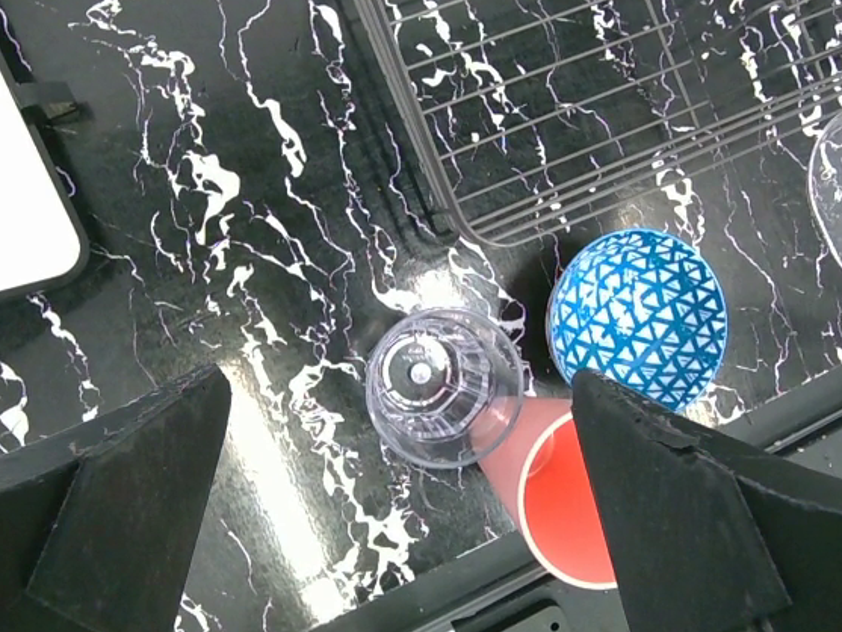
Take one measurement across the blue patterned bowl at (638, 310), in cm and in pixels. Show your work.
Physical span ≈ 10.9 cm
Edge pixels: (554, 291), (726, 336)
Span in pixels = sqrt((726 - 554)^2 + (336 - 291)^2) = 178 px
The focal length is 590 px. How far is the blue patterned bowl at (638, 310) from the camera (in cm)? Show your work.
Depth = focal length * physical span / span in pixels = 590 * 10.9 / 178 = 36.1 cm
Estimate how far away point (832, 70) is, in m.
0.450
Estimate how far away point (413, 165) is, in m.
0.393
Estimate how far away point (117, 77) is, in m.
0.364
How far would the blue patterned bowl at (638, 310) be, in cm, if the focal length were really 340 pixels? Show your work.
Depth = focal length * physical span / span in pixels = 340 * 10.9 / 178 = 20.8 cm
